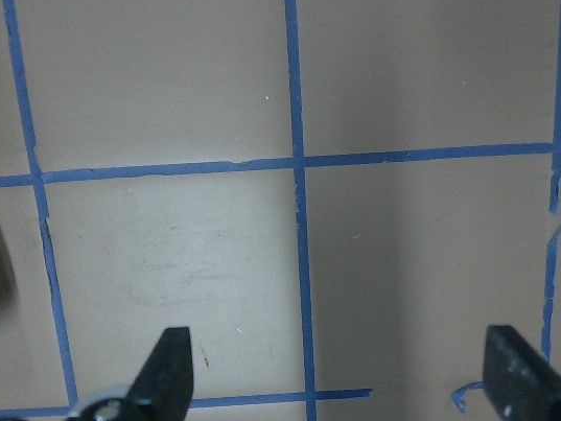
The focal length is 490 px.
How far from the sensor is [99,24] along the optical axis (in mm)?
429

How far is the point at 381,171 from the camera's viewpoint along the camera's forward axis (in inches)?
17.63

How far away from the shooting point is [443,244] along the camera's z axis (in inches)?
18.11

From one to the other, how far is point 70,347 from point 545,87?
512mm

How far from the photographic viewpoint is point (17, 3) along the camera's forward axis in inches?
16.81

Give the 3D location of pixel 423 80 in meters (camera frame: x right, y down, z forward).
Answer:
(0.127, -0.115, 0.431)

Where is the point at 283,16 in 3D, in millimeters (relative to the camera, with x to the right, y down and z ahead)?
(3, -167, 424)

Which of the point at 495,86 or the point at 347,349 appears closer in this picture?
the point at 495,86

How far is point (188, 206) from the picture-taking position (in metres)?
0.46

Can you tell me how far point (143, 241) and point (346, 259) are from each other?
0.19m

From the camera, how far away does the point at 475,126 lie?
438mm

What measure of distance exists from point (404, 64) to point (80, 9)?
0.28 metres

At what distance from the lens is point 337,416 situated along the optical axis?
1.633 ft

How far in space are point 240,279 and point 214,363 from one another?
0.09m

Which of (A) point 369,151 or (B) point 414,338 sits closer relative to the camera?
(A) point 369,151

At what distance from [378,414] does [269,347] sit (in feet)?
0.44

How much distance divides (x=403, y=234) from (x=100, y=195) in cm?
28.4

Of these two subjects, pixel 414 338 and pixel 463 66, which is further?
pixel 414 338

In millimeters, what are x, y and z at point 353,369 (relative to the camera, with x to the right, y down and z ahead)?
(74, 160, 487)

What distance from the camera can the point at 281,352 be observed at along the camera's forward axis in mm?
485

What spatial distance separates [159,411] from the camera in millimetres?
112
